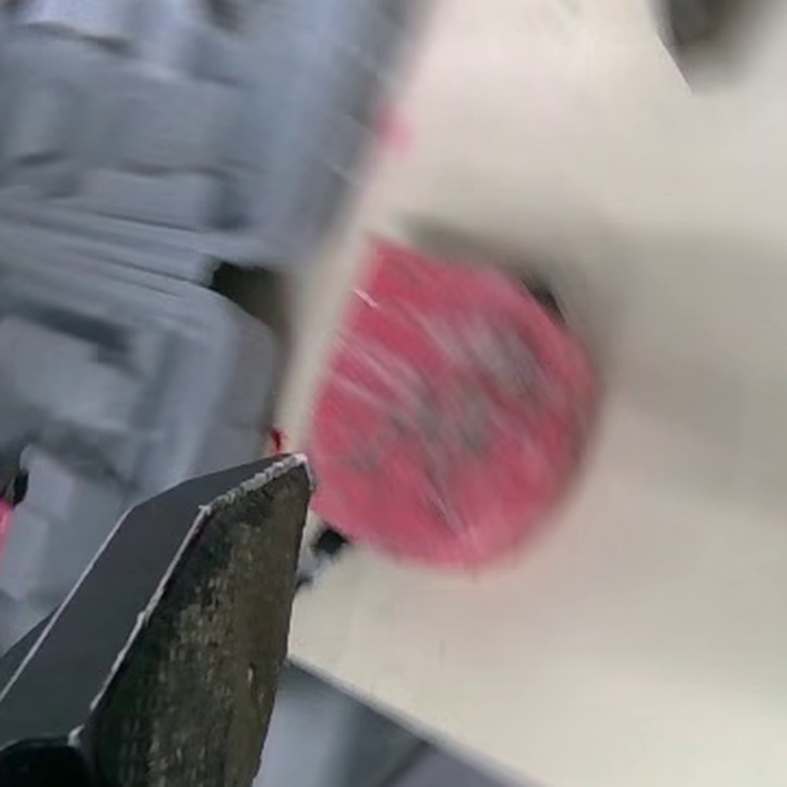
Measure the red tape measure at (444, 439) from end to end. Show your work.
True span: about 6.1 cm
Opposite edges: (403, 559), (502, 273)
Span in pixels = sqrt((502 - 403)^2 + (559 - 273)^2) = 303 px
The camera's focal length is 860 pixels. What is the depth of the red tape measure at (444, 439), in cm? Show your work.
Distance from the camera = focal length * true span / span in pixels = 860 * 6.1 / 303 = 17.3 cm
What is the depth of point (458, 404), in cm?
17.1
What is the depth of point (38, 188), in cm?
27.8
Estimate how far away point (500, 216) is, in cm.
19.4
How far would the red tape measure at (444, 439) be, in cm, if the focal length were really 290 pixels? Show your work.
Distance from the camera = focal length * true span / span in pixels = 290 * 6.1 / 303 = 5.8 cm
